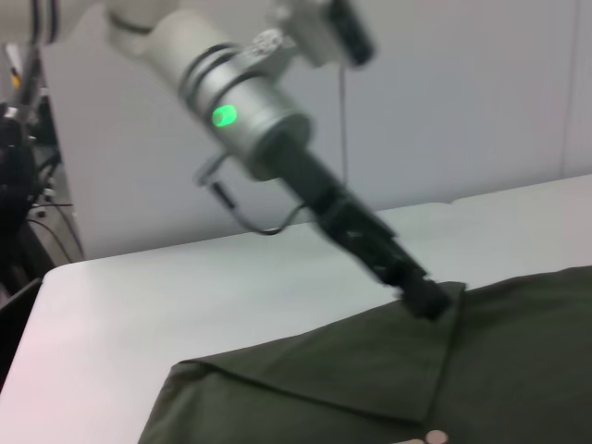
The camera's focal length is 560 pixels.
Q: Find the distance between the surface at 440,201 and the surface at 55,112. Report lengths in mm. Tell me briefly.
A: Taking depth into account, the surface at 440,201 and the surface at 55,112 are 593 millimeters apart.
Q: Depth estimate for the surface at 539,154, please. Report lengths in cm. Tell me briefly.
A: In this image, the depth of the surface at 539,154 is roughly 94.2 centimeters.
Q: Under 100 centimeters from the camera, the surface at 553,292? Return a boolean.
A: true
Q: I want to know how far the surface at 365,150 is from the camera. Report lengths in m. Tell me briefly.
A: The depth of the surface at 365,150 is 0.866 meters.
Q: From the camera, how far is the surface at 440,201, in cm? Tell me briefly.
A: Looking through the camera, the surface at 440,201 is about 92.5 centimeters away.
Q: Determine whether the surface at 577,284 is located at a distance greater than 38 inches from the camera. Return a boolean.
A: false
